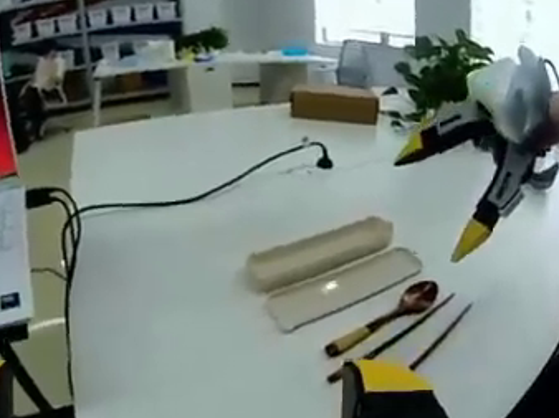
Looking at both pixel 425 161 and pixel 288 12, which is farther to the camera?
pixel 288 12

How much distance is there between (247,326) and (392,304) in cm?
17.4

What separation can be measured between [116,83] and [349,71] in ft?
9.90

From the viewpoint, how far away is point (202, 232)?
51.4 centimetres

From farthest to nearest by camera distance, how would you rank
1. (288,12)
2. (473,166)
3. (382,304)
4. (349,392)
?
1. (288,12)
2. (473,166)
3. (382,304)
4. (349,392)

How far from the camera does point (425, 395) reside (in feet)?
0.29

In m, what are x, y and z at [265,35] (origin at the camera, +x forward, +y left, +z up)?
(4.795, 0.102, 2.558)

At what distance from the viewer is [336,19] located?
349.4 centimetres

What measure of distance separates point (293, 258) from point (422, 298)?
173 mm

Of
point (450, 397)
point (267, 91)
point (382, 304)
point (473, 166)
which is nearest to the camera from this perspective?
point (450, 397)

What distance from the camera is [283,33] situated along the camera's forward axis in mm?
4348

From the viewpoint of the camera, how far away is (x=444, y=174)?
73.8cm

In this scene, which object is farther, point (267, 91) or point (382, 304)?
point (267, 91)

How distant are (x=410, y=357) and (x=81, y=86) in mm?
4775

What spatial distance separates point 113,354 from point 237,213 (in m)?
0.31

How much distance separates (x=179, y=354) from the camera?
0.32m

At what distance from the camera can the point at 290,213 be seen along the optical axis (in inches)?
22.33

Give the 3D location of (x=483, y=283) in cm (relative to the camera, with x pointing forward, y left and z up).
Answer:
(42.5, -29.1, -9.9)

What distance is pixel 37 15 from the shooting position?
10.636 feet

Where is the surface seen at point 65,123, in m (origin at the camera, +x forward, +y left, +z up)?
(3.579, 2.527, 1.062)

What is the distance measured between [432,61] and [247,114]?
0.64 meters

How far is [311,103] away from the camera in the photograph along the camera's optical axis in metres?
1.06

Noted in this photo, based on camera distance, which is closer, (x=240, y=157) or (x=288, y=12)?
(x=240, y=157)
